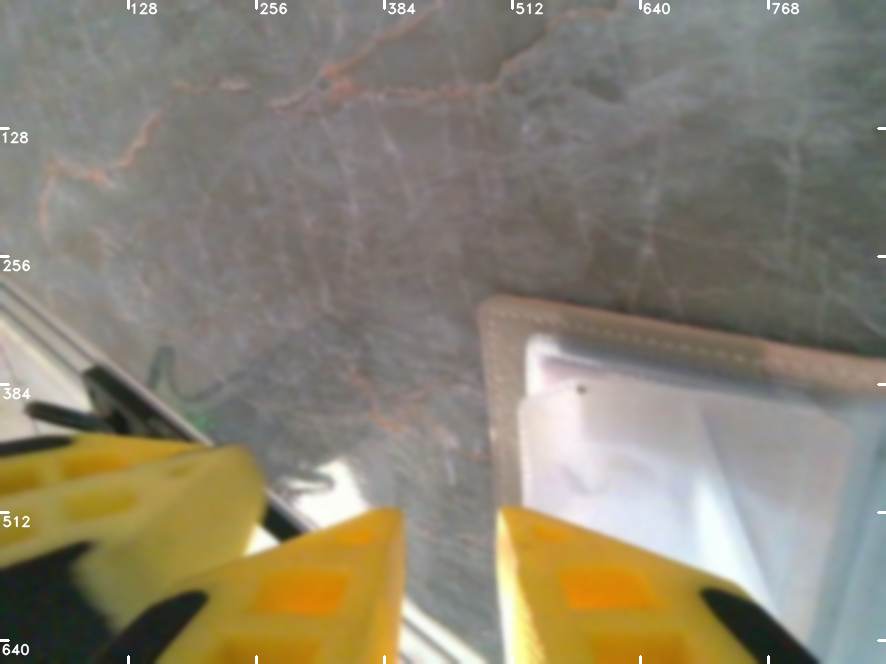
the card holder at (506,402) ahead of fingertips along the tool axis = 0.05 metres
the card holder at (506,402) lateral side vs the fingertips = right
